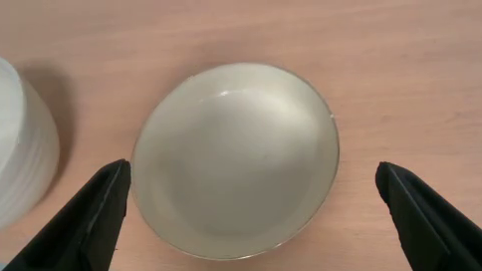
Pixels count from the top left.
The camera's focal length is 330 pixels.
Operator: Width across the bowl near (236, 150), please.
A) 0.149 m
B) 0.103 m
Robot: A
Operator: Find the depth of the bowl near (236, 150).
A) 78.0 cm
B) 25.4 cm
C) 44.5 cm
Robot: B
